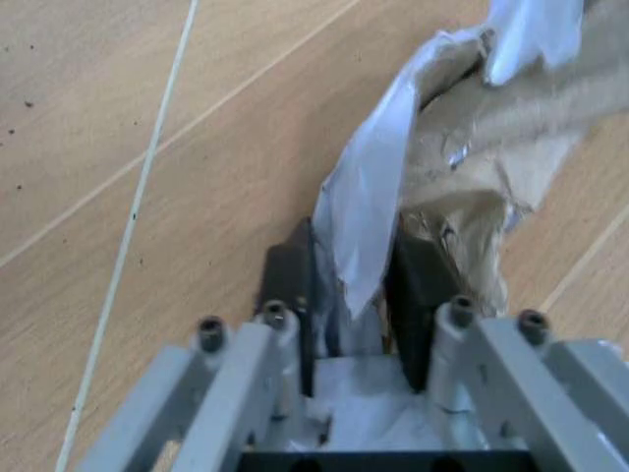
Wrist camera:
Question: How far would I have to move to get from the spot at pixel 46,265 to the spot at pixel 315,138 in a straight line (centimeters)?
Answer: Just about 13.2cm.

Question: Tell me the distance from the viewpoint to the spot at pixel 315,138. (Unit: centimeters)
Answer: The depth is 15.5cm.

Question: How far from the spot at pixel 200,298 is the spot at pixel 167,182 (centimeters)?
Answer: I get 4.7cm.

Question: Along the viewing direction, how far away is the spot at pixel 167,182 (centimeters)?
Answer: The camera is 15.1cm from the spot at pixel 167,182.

